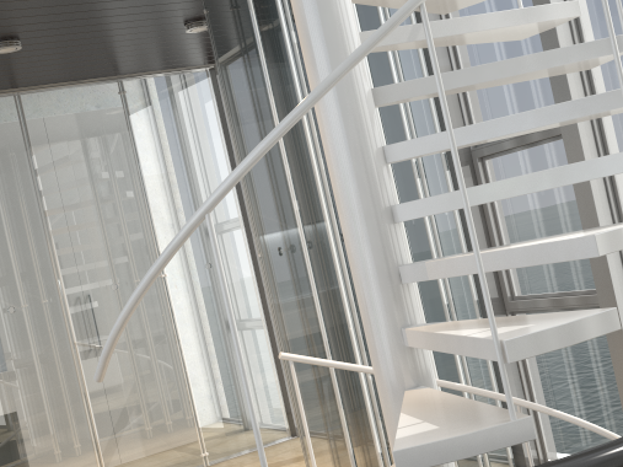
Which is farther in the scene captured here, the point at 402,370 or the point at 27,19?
the point at 27,19

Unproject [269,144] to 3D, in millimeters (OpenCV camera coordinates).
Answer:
(-101, -219, 2694)

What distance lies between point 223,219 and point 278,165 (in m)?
2.74

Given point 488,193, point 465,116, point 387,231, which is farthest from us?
point 465,116

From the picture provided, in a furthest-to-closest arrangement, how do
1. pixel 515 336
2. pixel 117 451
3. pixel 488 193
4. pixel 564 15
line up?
pixel 117 451 → pixel 564 15 → pixel 488 193 → pixel 515 336

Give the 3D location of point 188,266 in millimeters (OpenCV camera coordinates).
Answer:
(-833, 222, 7537)

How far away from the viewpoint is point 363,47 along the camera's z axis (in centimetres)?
266

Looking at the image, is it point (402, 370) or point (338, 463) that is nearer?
point (402, 370)

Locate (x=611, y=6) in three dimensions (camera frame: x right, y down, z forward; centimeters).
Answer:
(121, -91, 431)

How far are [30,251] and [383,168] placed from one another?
4089 millimetres

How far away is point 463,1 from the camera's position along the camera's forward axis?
4.30 m

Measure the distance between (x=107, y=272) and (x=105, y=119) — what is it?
102 centimetres

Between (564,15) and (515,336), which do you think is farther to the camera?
(564,15)

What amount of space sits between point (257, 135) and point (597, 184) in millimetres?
1640

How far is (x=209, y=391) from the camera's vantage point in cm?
751

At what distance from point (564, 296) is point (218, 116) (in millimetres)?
3573

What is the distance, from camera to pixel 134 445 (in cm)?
728

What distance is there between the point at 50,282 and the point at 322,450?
2.68 metres

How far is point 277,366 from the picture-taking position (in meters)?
7.81

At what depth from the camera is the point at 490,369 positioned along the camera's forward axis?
5288 millimetres

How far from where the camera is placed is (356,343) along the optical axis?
16.4ft

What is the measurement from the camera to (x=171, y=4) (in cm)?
572

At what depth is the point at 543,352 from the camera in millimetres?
2707
